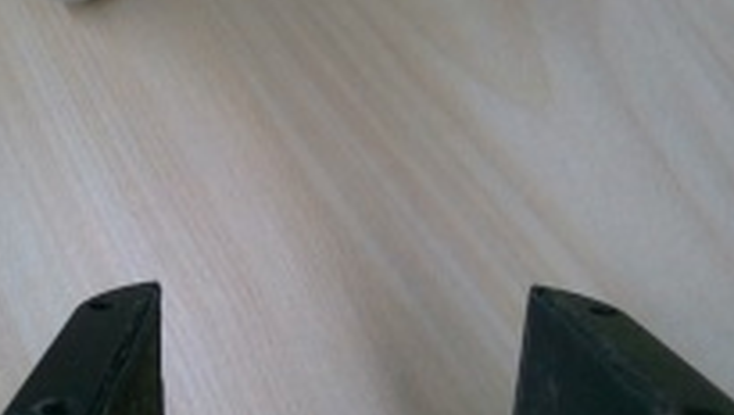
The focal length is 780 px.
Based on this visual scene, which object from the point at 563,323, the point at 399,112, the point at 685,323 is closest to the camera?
the point at 563,323

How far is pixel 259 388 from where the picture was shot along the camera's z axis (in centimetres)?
16.8

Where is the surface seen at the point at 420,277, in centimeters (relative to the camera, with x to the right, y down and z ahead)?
(1.1, 1.5, 17.0)

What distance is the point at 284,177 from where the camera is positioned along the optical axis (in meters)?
0.18

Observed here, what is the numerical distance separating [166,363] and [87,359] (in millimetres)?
98

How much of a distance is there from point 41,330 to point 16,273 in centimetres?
1.7

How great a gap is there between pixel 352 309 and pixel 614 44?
0.263 feet

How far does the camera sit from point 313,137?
7.23 inches

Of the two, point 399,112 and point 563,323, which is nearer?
point 563,323

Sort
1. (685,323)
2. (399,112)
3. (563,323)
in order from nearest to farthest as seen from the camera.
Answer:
(563,323)
(685,323)
(399,112)

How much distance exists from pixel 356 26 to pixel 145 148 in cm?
5.9

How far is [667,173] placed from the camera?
17.0cm

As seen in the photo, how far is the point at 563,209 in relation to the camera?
0.17 m

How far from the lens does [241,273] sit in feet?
0.58

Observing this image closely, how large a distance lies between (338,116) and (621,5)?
2.57 inches

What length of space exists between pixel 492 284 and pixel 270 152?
0.06 metres

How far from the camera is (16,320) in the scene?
0.18 metres

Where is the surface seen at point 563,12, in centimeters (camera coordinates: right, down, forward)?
(4.2, -4.3, 18.4)

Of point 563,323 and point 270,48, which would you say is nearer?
point 563,323

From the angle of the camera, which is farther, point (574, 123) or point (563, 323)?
point (574, 123)

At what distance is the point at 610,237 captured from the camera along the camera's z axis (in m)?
0.17

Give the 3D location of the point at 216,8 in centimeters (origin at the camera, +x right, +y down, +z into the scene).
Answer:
(-3.8, -5.0, 19.8)

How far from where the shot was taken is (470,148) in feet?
0.58
